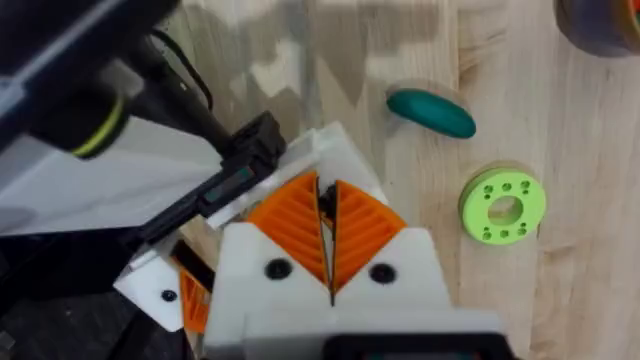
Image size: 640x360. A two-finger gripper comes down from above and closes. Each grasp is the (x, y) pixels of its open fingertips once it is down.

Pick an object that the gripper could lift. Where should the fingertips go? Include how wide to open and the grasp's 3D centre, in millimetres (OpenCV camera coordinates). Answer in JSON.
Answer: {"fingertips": [[448, 196], [503, 199]], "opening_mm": 62, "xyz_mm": [167, 26, 402]}

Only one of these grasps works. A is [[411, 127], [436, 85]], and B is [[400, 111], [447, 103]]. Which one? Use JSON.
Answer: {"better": "A", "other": "too_narrow"}

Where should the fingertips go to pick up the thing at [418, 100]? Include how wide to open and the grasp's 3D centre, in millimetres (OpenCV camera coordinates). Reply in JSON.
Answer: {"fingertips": [[417, 133], [443, 84]], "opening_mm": 53, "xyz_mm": [105, -64, 363]}

